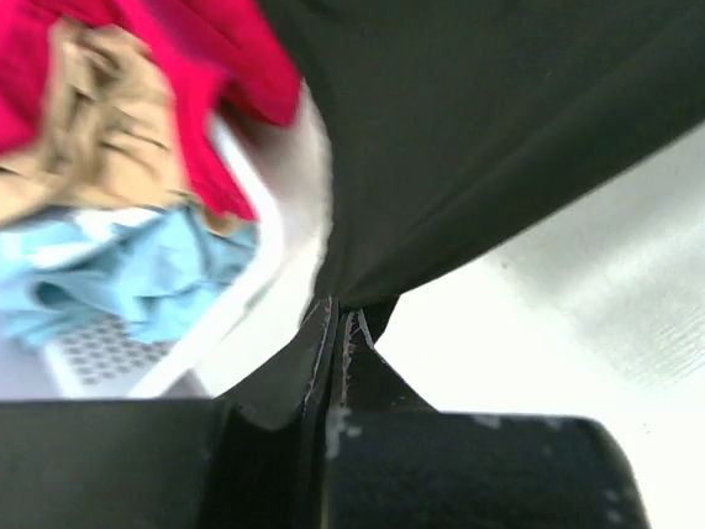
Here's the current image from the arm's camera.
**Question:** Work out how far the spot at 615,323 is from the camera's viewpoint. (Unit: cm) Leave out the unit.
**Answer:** 29.7

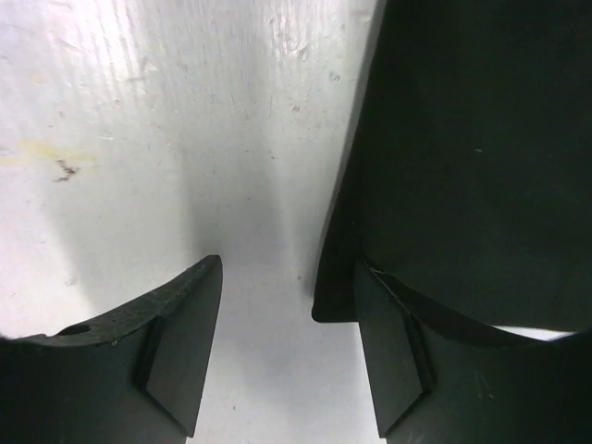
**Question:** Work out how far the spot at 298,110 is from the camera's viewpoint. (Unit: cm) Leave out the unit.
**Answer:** 13.3

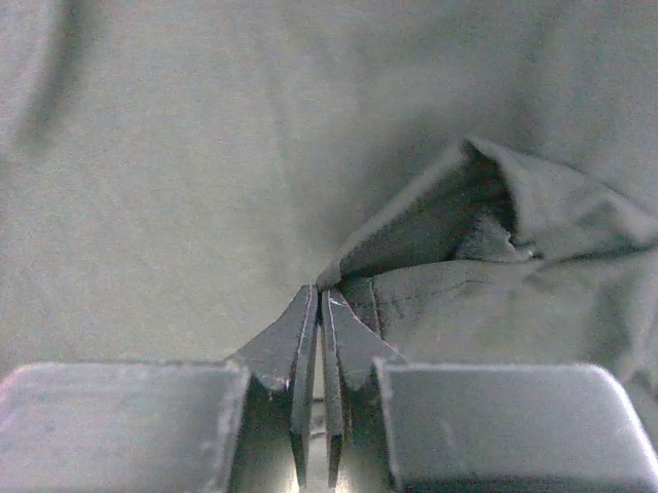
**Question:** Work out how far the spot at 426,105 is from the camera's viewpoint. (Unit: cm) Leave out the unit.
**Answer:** 14.7

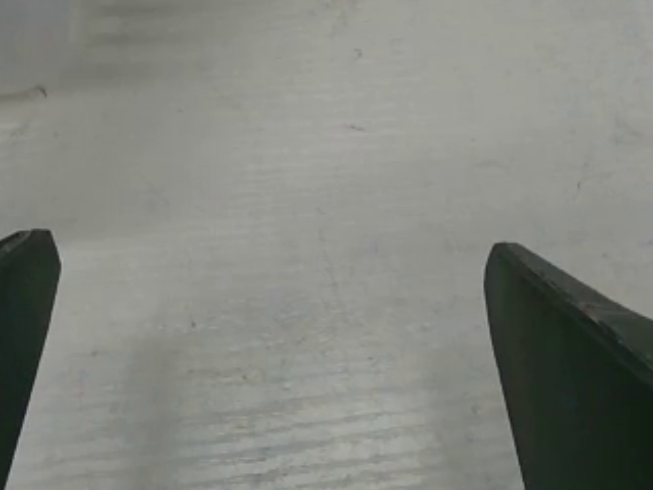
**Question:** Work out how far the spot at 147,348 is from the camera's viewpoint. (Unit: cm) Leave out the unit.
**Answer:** 20.1

